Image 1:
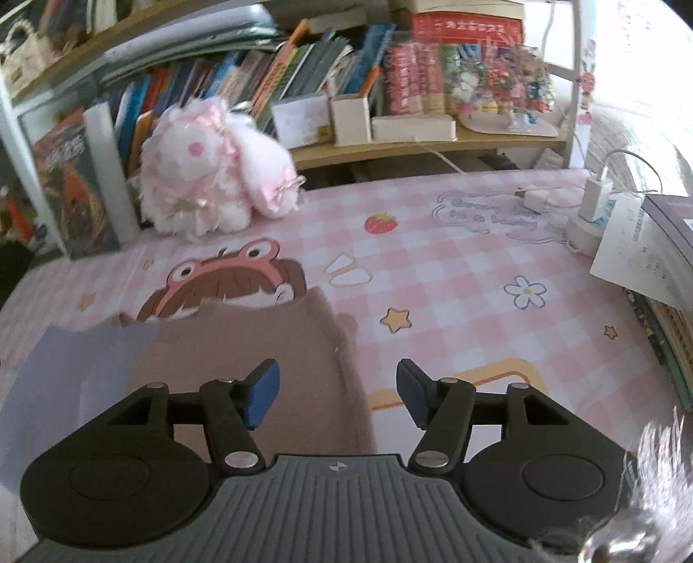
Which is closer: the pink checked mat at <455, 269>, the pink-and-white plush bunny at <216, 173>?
pink checked mat
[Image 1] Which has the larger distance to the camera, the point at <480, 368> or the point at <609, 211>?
point at <609, 211>
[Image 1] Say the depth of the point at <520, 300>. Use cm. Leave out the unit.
25.4
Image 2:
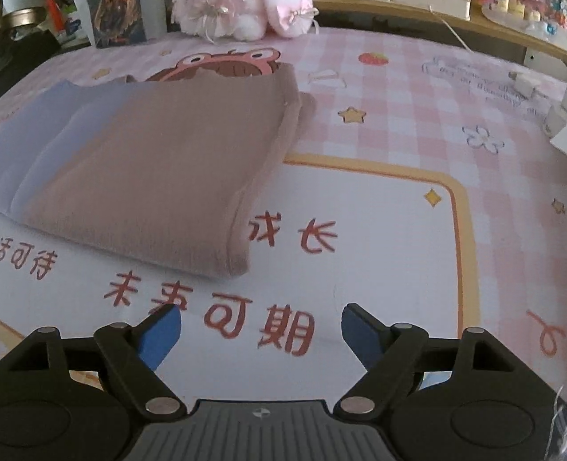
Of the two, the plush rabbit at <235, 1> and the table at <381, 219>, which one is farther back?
plush rabbit
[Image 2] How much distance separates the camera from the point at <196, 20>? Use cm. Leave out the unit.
41.6
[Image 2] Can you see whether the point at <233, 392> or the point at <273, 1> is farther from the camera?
point at <273, 1>
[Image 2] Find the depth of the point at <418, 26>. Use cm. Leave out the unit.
42.1
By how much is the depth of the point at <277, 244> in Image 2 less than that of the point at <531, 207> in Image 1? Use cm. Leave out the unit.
13.4
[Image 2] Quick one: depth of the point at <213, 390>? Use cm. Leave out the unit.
15.4
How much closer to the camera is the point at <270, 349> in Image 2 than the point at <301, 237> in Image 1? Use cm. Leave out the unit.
19.5
